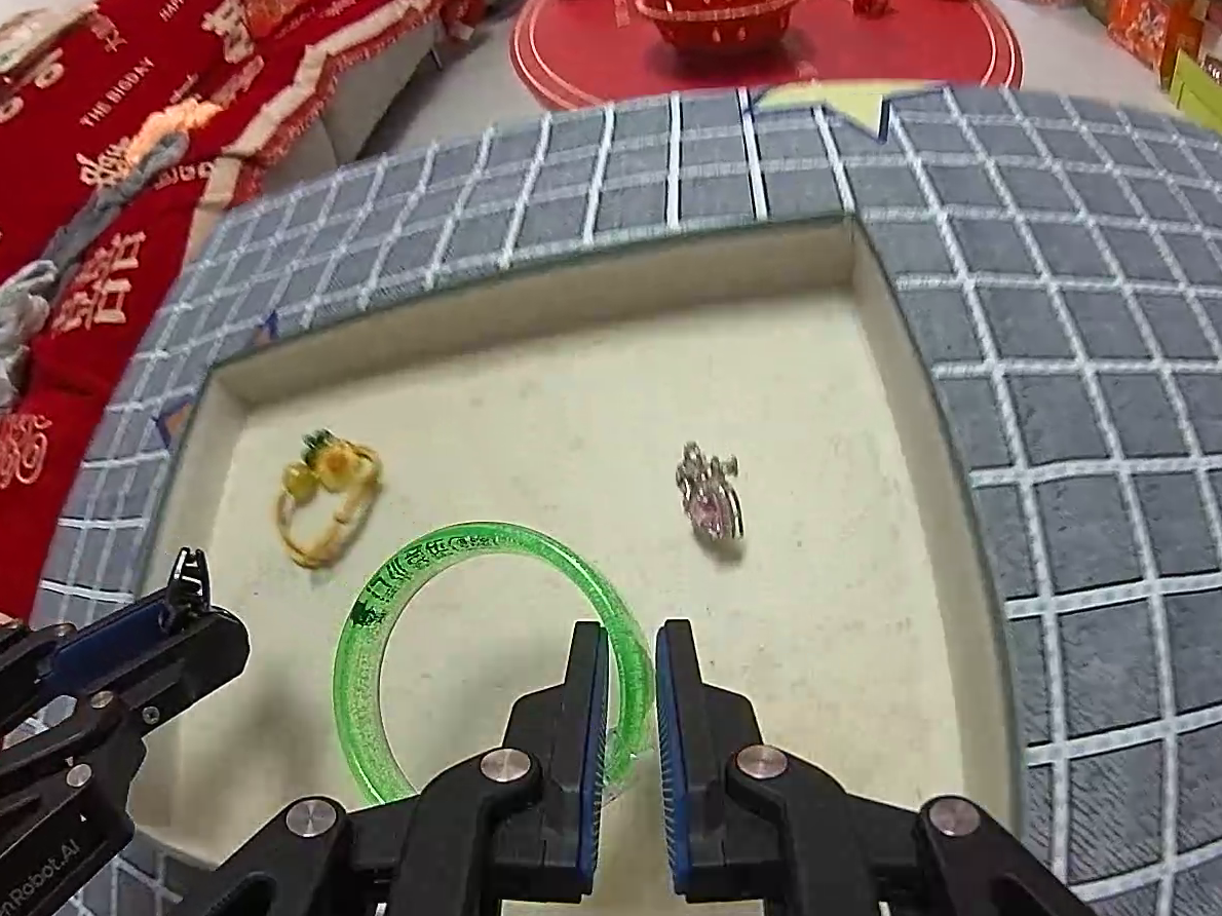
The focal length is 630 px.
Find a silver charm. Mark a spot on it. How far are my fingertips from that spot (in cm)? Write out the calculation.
Where the fingertips would meet: pixel (630, 658), depth ≈ 12.9 cm
Silver charm: pixel (710, 497), depth ≈ 18.0 cm
Ahead = object depth - fingertip depth = 18.0 - 12.9 = 5.1 cm
Right of the fingertips ≈ 2.3 cm
Down from the fingertips ≈ -3.3 cm
Total distance = √(ahead² + right² + down²) = √(5.1² + 2.3² + (-3.3)²) = 6.5 cm
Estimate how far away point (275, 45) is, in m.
1.141
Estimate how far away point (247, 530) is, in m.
0.234
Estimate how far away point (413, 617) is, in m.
0.195
